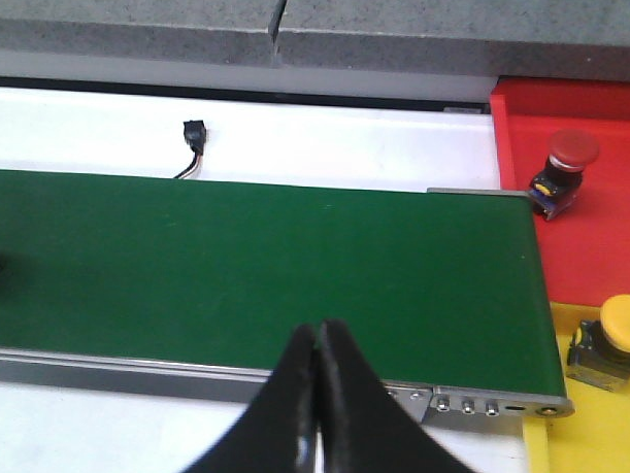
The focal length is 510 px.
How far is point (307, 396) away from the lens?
0.083 m

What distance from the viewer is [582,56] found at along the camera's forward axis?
1.484 feet

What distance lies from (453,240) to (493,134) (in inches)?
8.05

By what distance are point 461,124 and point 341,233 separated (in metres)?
0.235

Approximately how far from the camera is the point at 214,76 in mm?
544

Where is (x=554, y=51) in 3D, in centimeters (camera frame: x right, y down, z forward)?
(21.3, -16.5, 45.2)

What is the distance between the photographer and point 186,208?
1.269 feet

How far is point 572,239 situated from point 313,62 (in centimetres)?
28.7

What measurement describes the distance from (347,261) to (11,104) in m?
0.452

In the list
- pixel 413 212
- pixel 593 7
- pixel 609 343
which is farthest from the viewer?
pixel 593 7

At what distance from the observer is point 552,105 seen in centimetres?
51.0

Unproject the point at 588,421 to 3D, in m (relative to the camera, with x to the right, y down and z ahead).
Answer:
(0.186, 0.126, 0.352)

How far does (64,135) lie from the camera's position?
0.537m

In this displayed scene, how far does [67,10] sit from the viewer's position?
19.76 inches

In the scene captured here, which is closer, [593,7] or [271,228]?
[271,228]

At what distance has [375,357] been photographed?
316mm

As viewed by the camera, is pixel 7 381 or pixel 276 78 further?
pixel 276 78

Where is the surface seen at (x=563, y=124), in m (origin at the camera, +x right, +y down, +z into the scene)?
(0.251, -0.114, 0.515)

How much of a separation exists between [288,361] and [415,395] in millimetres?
235

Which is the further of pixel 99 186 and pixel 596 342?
pixel 99 186

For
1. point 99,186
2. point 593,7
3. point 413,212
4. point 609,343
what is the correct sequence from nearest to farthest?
point 609,343 < point 413,212 < point 99,186 < point 593,7

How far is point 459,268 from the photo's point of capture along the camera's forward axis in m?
0.349

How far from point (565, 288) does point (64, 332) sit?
36.9 centimetres
